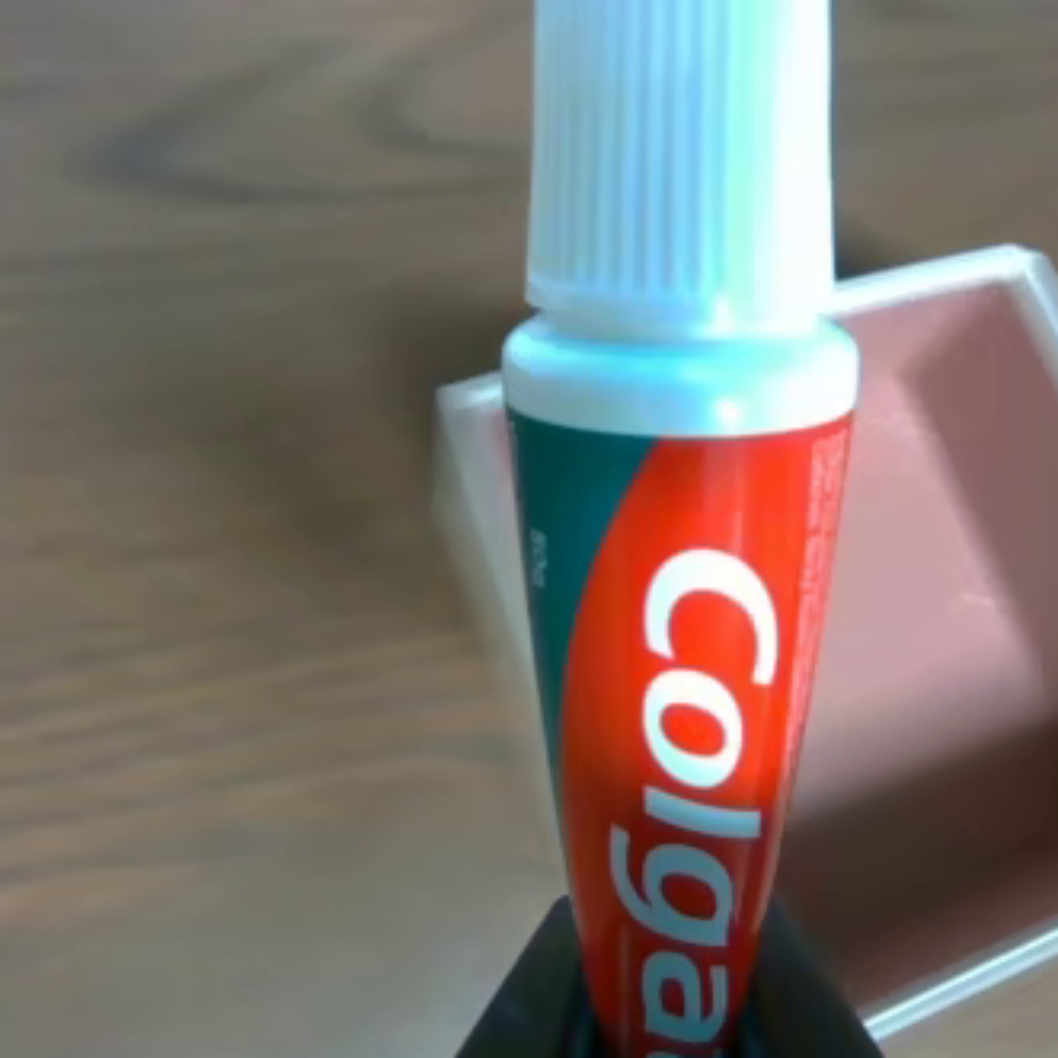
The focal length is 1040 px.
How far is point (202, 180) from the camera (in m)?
0.37
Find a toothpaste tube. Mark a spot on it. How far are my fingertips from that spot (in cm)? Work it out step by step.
Where the fingertips would meet: at (630, 945), depth ~ 9.5 cm
Toothpaste tube: at (679, 362), depth ~ 5.6 cm
Ahead = object depth - fingertip depth = 5.6 - 9.5 = -3.9 cm
Right of the fingertips ~ 0.3 cm
Down from the fingertips ~ -4.5 cm
Straight-line distance = sqrt(ahead**2 + right**2 + down**2) = sqrt((-3.9)**2 + 0.3**2 + (-4.5)**2) = 6.0 cm
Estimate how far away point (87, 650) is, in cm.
32.5
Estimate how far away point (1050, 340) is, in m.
0.33
